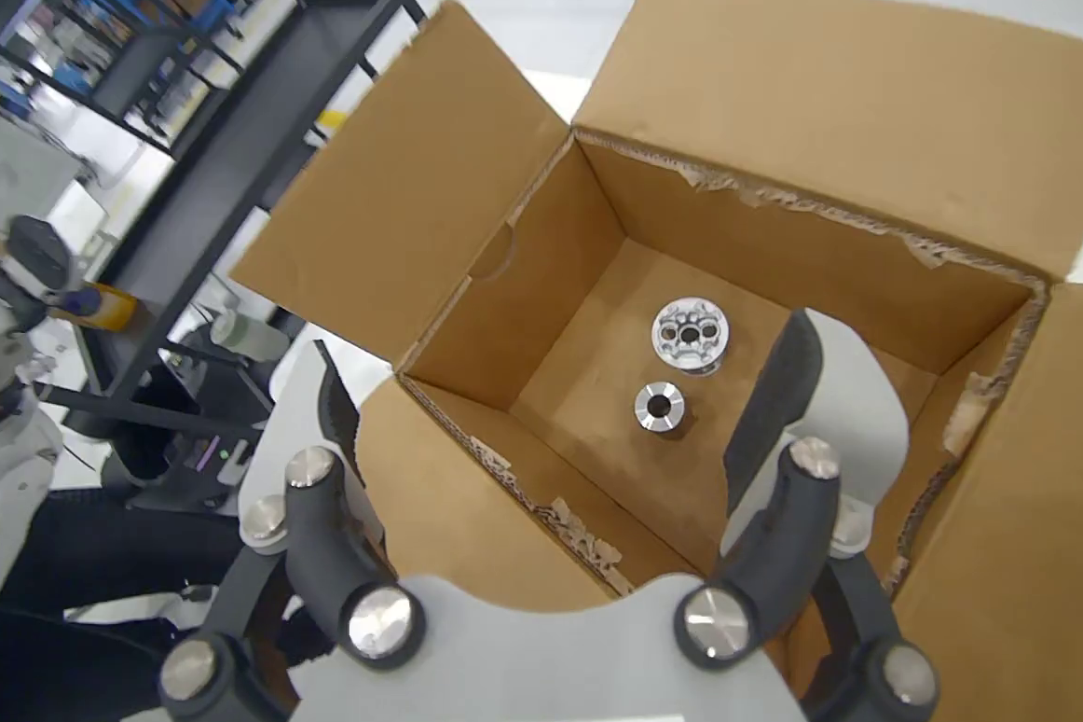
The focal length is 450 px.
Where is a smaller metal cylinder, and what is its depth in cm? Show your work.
Location: (661, 409)
Endpoints: (660, 381), (660, 434)
Span in the image = 434 - 381 = 53 px
Physical span: about 3.8 cm
Depth = focal length * physical span / span in the image = 450 * 3.8 / 53 = 32.3 cm
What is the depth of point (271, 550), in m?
0.07
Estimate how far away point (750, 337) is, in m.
0.38
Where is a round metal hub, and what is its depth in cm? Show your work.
Location: (690, 331)
Endpoints: (654, 320), (726, 347)
Span in the image = sqrt((726 - 654)^2 + (347 - 320)^2) = 77 px
Physical span: about 6.0 cm
Depth = focal length * physical span / span in the image = 450 * 6.0 / 77 = 35.1 cm
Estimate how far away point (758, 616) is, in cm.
5.8
